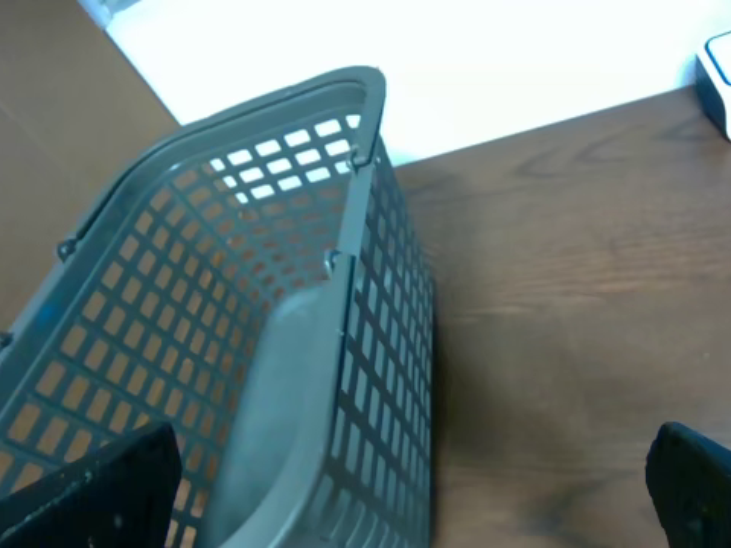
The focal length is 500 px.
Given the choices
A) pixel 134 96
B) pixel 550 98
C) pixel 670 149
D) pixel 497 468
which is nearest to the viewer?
pixel 497 468

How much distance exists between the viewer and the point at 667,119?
630mm

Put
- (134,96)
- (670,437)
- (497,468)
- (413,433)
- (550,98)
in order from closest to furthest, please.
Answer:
(670,437), (413,433), (497,468), (550,98), (134,96)

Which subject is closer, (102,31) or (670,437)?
(670,437)

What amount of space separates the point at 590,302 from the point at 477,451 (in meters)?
0.20

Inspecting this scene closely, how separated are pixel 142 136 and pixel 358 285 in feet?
1.94

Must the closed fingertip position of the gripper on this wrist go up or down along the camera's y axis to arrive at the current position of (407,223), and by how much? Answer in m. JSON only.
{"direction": "up", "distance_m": 0.083}

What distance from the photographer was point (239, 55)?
0.75m

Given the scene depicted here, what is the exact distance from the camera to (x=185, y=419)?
1.688 ft

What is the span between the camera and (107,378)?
1.449 ft

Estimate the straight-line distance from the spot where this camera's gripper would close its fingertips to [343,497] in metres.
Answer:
0.17

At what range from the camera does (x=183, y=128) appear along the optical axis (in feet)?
1.75

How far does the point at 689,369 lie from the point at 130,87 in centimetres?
80.4

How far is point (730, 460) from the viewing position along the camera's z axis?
7.0 cm

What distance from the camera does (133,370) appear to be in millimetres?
469

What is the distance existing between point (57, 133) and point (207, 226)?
0.22m

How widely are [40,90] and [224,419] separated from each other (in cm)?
45.0

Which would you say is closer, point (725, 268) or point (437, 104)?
point (725, 268)

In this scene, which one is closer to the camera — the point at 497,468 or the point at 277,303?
the point at 497,468

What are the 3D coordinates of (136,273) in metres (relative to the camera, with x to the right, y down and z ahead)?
(-0.220, -0.001, 0.497)

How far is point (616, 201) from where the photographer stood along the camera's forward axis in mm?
576

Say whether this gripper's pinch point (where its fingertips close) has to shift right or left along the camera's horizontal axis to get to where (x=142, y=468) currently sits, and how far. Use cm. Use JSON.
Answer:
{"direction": "left", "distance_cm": 4.5}

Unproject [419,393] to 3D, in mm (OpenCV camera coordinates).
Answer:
(48, 104, 430)

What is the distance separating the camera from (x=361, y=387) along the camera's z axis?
292mm

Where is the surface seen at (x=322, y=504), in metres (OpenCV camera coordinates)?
(-0.019, 0.104, 0.225)

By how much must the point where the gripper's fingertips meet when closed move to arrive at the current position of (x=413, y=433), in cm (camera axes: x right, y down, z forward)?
(3.1, 9.2, 29.4)

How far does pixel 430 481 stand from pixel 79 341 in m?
0.33
